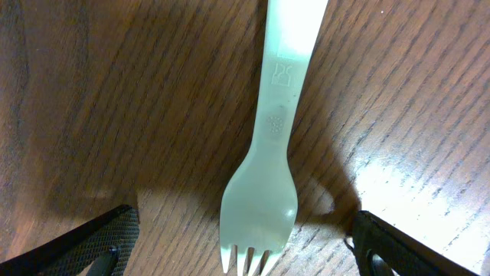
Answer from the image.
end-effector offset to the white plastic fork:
0.6 cm to the right, 1.1 cm up, 0.1 cm forward.
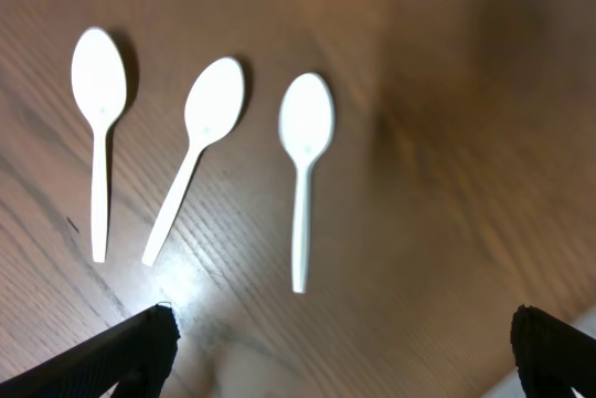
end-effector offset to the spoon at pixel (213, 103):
9.4 cm to the left, 2.0 cm up, 20.0 cm forward.
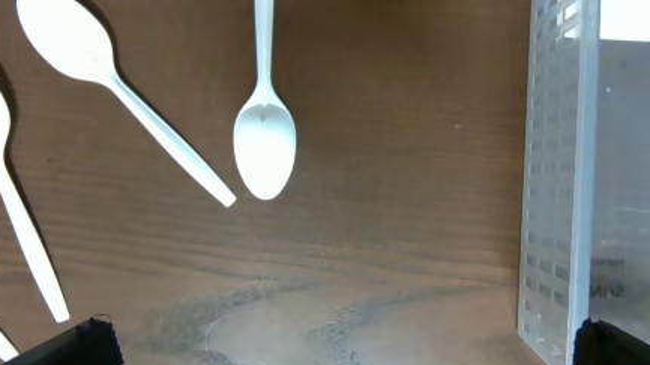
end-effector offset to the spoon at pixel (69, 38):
16.1 cm to the left, 1.9 cm up, 22.2 cm forward.
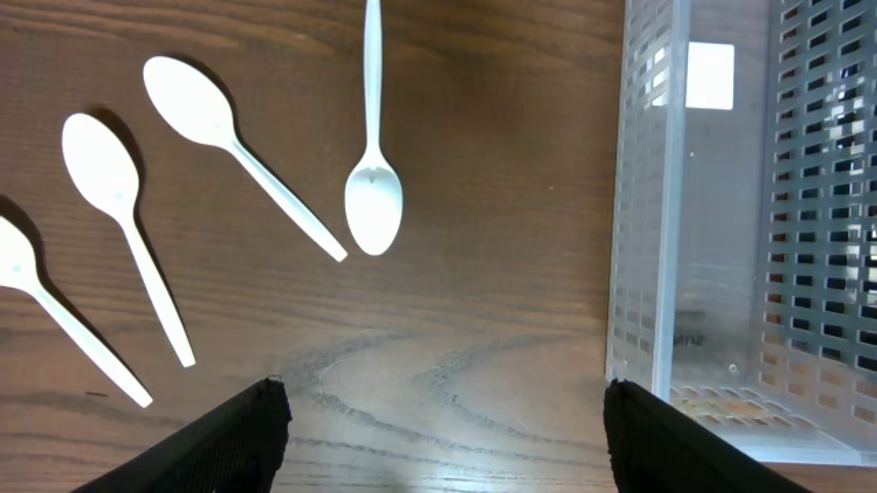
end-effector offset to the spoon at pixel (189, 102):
16.1 cm to the left, 3.2 cm up, 22.3 cm forward.
